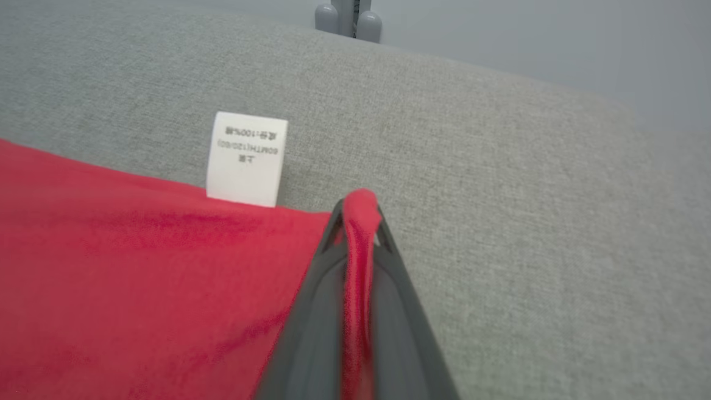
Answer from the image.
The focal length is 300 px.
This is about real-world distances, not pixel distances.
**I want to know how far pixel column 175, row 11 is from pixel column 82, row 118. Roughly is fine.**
Roughly 5 inches

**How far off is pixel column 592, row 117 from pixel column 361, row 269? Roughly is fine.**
Roughly 8 inches

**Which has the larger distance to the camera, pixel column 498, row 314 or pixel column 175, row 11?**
Pixel column 175, row 11

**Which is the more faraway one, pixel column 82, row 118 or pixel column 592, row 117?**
Pixel column 592, row 117

